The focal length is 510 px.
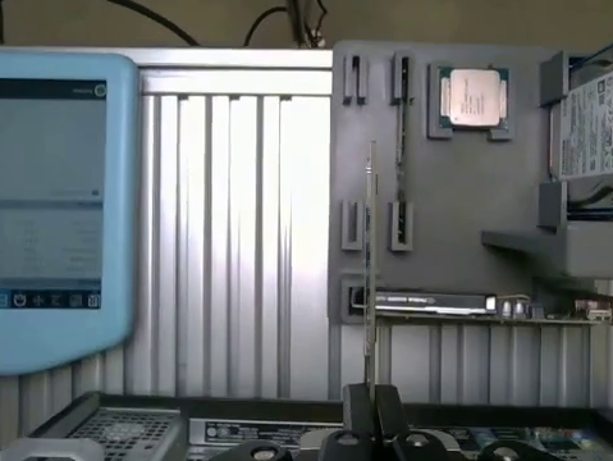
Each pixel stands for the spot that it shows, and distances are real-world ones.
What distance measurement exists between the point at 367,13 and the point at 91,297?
1094 mm

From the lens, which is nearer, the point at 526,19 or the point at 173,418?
the point at 173,418

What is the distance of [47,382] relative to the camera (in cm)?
39.9

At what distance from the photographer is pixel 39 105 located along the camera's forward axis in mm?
365

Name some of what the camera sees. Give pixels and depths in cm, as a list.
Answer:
- slatted table [243, 219]: 39.5 cm
- card [485, 305]: 30.9 cm
- grey holder [435, 192]: 38.3 cm
- pendant [10, 206]: 36.6 cm
- CPU [472, 96]: 36.6 cm

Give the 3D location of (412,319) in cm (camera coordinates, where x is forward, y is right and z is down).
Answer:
(39.0, 8.3, 6.9)

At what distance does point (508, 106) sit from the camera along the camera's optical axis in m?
0.368

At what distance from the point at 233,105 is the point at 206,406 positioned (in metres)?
0.230

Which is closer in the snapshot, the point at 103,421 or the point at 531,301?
the point at 531,301

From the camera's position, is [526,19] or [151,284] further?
[526,19]

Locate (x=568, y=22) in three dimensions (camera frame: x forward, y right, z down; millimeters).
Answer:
(1220, 667, -529)

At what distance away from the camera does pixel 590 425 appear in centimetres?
36.9

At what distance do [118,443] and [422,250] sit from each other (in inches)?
9.83

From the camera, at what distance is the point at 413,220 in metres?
0.384

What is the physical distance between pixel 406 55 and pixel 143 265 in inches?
9.97

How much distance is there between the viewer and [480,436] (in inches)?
14.30

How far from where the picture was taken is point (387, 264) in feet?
1.262

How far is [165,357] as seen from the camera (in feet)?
1.299
